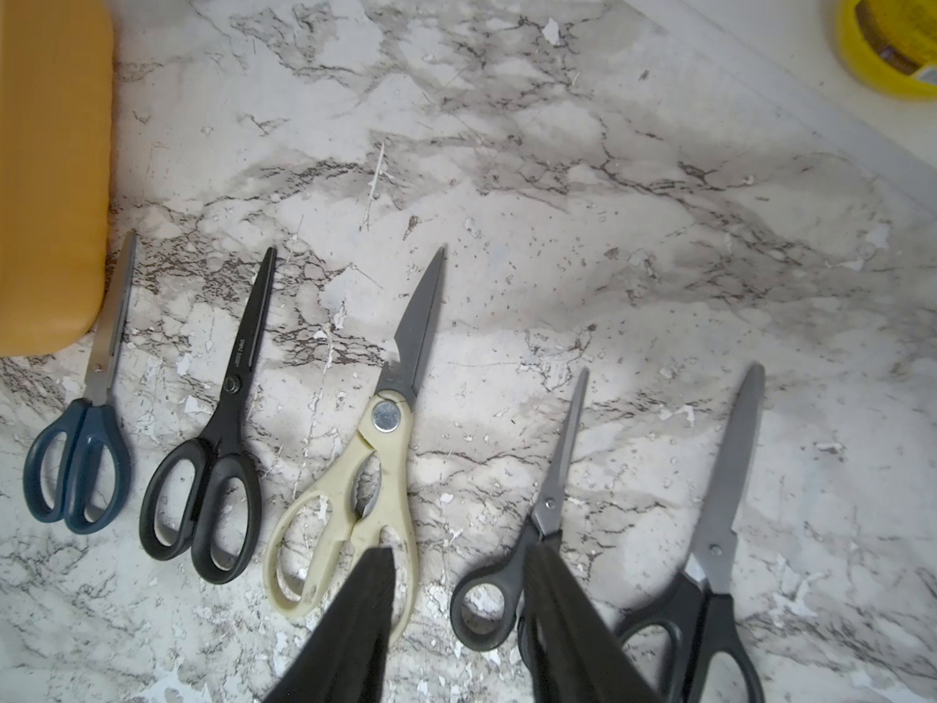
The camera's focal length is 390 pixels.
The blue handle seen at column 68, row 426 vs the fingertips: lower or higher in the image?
higher

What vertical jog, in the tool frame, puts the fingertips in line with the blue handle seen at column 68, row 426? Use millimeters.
down by 55

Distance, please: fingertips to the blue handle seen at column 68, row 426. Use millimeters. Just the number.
266

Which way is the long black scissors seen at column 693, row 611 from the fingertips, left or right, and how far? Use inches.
right by 4.3

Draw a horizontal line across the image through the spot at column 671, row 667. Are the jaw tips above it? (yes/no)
yes

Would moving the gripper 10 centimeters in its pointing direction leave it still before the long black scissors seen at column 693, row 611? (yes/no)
no

